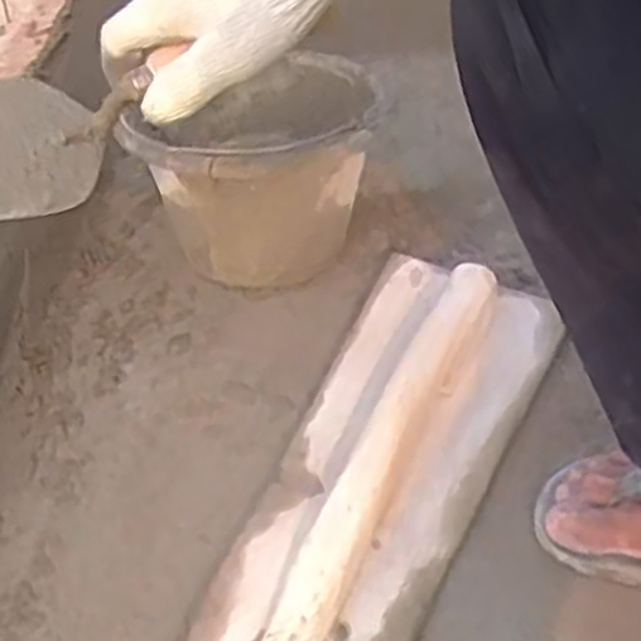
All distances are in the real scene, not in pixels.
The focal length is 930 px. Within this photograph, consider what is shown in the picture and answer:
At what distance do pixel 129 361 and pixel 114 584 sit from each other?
22.7 cm

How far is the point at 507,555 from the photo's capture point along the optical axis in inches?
26.10

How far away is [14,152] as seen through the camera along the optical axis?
544 millimetres

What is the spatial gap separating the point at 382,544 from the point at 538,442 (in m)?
0.158

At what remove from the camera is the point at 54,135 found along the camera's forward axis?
0.552 metres

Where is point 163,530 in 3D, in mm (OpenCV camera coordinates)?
(-116, 153, 690)

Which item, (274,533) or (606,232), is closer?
(606,232)

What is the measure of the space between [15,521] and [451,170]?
604 mm

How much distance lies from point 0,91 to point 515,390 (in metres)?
0.461

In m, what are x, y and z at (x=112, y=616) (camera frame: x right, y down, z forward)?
(-0.140, 0.197, 0.634)

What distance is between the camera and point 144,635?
2.052 ft

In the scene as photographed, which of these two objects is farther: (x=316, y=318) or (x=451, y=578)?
(x=316, y=318)

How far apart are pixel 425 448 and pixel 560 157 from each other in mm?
315

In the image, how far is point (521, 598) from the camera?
2.103 ft

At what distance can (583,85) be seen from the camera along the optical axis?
422mm

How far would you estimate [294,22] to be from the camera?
0.499 metres

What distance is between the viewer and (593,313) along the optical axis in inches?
20.56

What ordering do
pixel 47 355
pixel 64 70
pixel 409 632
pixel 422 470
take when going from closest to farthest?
1. pixel 409 632
2. pixel 422 470
3. pixel 47 355
4. pixel 64 70

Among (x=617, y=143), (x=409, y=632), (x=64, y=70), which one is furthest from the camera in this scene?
(x=64, y=70)

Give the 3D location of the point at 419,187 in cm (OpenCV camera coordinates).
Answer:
(10.8, -14.7, 102.4)

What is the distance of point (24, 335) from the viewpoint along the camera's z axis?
2.709 feet

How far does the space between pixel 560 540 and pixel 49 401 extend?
0.417 m

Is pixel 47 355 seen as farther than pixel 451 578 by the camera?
Yes
